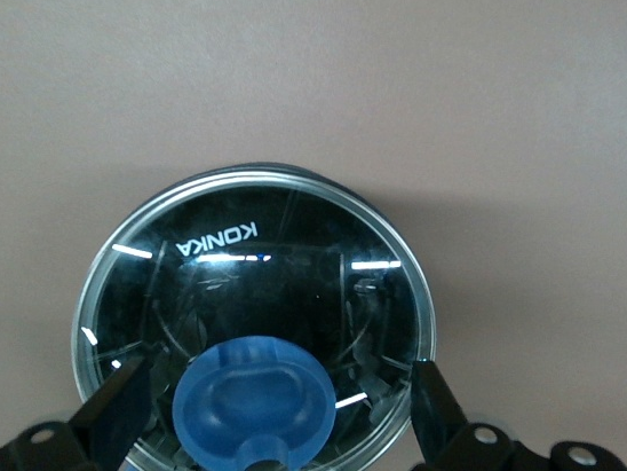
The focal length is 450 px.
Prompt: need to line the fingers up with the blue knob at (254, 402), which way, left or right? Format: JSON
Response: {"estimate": "left"}

